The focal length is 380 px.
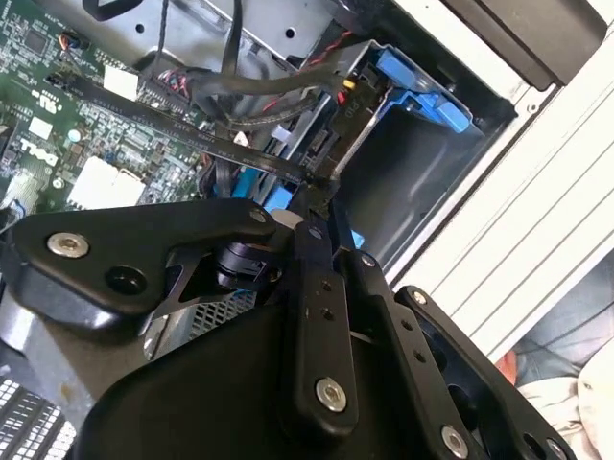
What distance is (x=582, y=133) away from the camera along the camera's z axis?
0.346 meters

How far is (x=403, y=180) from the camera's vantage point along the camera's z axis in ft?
0.731

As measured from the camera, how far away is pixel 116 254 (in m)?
0.073

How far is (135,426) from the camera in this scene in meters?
0.052

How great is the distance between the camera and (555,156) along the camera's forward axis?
0.353m

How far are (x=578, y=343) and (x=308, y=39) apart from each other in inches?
29.41

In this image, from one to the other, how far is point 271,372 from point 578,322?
795 mm

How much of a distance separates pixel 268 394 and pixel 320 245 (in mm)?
57

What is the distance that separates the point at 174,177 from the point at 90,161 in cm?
6.0

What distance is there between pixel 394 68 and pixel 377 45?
1.2 centimetres

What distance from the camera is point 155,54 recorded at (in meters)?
0.276

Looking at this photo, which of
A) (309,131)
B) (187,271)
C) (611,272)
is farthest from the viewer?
(611,272)

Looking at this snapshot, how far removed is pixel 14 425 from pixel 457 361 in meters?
0.360

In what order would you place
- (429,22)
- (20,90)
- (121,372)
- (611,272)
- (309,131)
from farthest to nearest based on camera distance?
1. (611,272)
2. (20,90)
3. (309,131)
4. (429,22)
5. (121,372)

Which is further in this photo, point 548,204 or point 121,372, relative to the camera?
point 548,204

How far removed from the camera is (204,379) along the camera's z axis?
6.4 cm

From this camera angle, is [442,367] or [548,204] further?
[548,204]

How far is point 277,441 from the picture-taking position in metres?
0.060

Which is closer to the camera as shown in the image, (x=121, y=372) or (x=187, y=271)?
(x=121, y=372)

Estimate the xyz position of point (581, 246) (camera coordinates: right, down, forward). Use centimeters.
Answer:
(29.0, 1.8, 39.5)

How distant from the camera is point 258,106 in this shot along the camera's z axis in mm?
296

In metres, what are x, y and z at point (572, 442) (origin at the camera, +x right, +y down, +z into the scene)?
(0.430, 0.345, 0.608)

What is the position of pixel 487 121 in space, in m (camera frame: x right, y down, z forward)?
(0.082, -0.049, 0.170)
